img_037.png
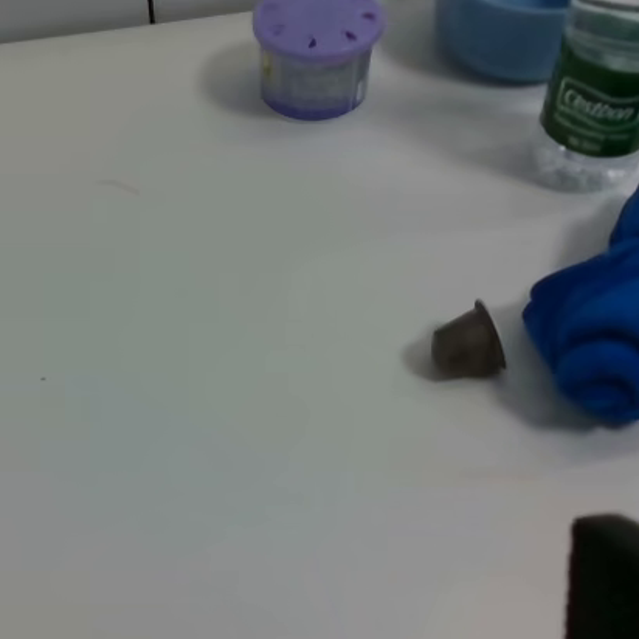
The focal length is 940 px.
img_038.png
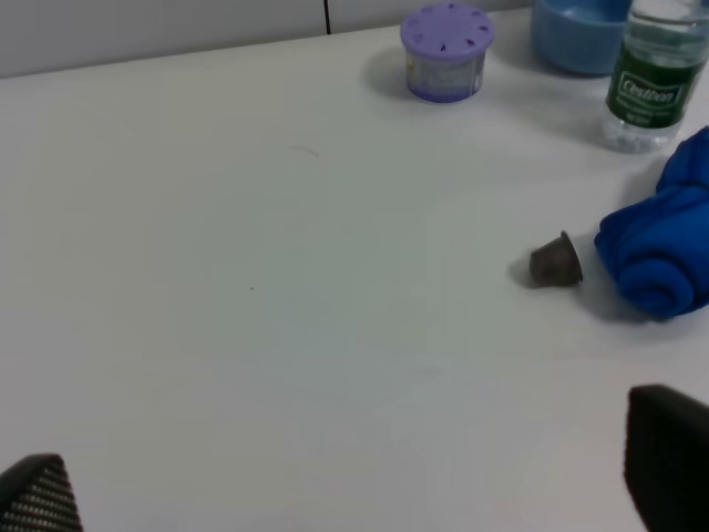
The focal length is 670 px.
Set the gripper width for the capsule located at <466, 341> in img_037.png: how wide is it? 32 mm
